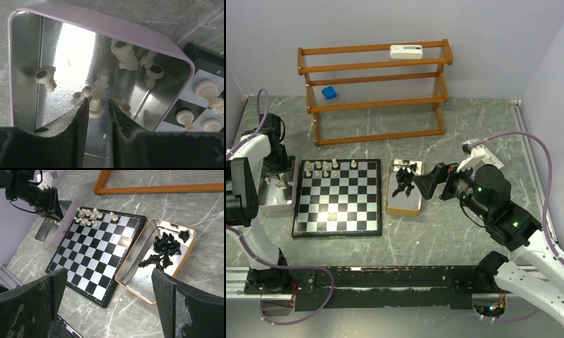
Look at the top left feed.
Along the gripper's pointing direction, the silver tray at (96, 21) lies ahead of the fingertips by 0.013m.
